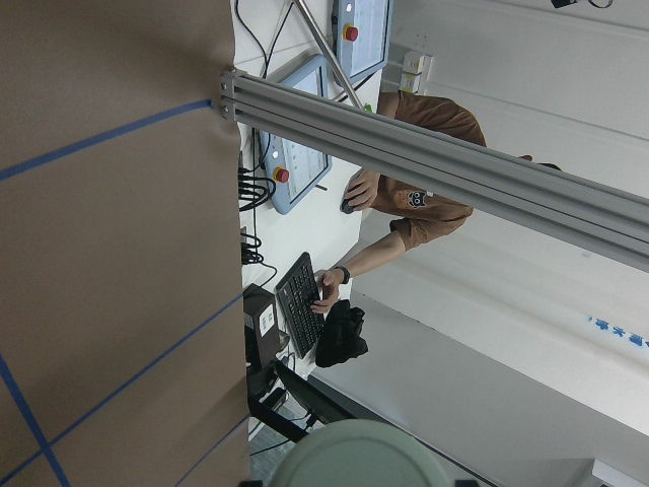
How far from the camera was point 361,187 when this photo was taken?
138.0cm

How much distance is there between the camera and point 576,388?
2157mm

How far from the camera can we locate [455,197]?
53.0cm

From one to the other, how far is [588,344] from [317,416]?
5.624ft

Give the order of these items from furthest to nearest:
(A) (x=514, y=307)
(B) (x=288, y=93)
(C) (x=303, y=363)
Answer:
(A) (x=514, y=307)
(C) (x=303, y=363)
(B) (x=288, y=93)

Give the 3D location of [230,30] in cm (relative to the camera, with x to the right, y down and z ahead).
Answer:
(-12.4, -28.4, 62.2)

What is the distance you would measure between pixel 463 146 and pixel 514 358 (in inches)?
79.84

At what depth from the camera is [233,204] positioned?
2.529 feet

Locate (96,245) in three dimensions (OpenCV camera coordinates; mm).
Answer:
(-278, -1, 576)

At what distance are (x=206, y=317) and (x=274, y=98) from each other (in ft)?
1.357

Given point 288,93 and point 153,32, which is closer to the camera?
point 153,32

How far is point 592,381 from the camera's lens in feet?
7.137

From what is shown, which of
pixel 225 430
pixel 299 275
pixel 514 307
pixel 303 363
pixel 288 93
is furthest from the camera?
pixel 514 307

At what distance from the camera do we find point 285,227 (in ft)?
3.731

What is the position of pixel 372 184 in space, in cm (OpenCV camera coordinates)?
(14.4, -18.4, 140.9)

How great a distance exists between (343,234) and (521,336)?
1.372 metres

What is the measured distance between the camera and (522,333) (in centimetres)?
236.5

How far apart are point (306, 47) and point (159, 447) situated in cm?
82.3

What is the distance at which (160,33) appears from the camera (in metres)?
0.537

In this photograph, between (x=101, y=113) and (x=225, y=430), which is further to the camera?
(x=225, y=430)

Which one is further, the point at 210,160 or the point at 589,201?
the point at 210,160

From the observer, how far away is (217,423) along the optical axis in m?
1.028

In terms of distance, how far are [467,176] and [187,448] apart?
2.613 ft
